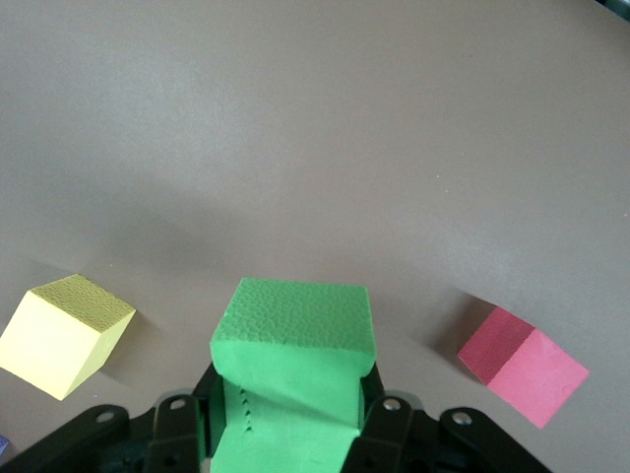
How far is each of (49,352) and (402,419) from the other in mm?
279

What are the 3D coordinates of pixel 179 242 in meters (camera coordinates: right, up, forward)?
(-0.120, -0.002, 0.329)

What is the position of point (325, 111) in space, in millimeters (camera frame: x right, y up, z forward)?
(6, 108, 320)

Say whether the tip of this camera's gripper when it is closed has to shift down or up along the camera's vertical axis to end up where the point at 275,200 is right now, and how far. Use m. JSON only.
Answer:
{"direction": "up", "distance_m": 0.097}

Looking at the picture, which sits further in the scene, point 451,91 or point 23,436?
point 23,436

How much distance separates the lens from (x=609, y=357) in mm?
354

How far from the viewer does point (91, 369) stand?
1.009ft

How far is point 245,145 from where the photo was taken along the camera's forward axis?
0.321 metres

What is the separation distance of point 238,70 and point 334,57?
8.0 centimetres

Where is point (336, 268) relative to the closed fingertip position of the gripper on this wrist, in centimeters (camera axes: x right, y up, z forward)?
(2.6, 3.8, 17.2)

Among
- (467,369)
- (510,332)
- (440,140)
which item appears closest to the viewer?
(510,332)

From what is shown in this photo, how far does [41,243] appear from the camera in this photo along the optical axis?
326 mm

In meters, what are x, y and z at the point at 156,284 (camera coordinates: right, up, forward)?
(-0.142, -0.038, 0.333)

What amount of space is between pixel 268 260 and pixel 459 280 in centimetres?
17.1

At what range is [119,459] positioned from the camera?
10.3 cm

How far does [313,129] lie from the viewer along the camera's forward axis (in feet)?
1.055

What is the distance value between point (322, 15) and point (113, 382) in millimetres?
367

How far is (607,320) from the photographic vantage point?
35.0 cm

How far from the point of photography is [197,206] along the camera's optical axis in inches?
12.84

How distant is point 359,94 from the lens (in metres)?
0.319

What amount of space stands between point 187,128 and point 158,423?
0.266 meters

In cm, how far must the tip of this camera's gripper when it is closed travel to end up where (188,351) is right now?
20.9

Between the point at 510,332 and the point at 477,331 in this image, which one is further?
the point at 477,331

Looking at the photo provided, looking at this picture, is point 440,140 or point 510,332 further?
point 440,140

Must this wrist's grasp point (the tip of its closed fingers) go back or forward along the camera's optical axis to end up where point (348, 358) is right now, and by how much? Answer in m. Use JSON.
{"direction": "back", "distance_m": 0.032}

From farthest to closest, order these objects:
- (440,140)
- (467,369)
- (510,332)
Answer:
1. (467,369)
2. (440,140)
3. (510,332)

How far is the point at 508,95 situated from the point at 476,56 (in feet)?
0.139
